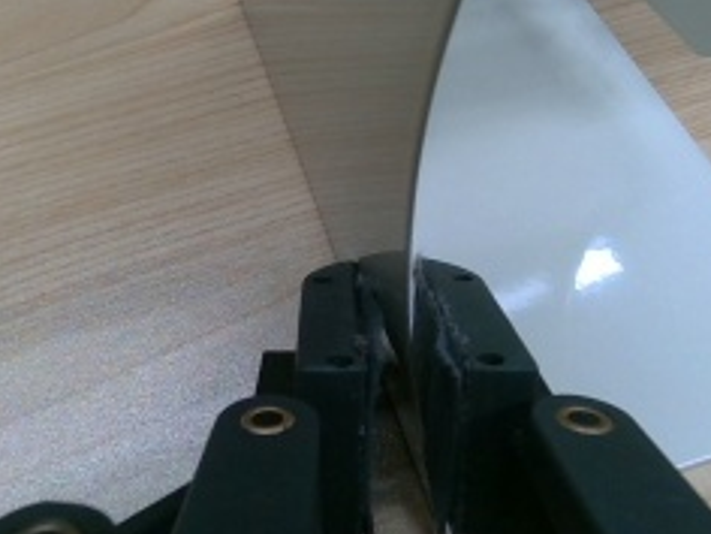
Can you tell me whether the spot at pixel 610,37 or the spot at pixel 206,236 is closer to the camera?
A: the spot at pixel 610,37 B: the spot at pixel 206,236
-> B
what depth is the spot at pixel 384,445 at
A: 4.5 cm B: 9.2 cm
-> B
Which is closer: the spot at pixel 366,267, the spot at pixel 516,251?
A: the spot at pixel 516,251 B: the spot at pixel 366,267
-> B
